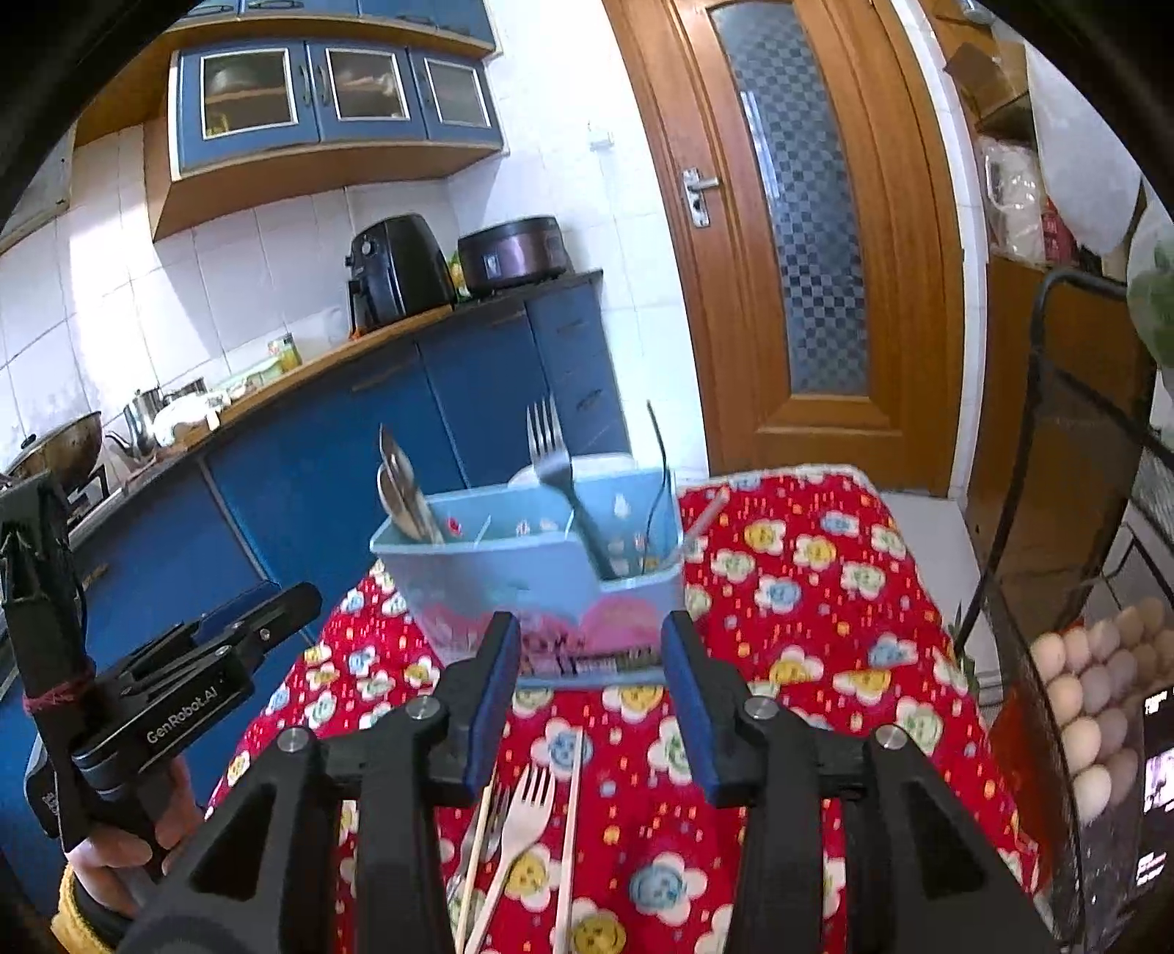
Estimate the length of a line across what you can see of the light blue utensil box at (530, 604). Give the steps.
Actual span ≈ 13.7 cm
Opposite edges: (522, 486), (537, 686)
Span in the image = sqrt((537 - 522)^2 + (686 - 486)^2) = 201 px
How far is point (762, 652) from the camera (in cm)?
28.9
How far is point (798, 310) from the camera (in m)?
1.10
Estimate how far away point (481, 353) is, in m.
0.94
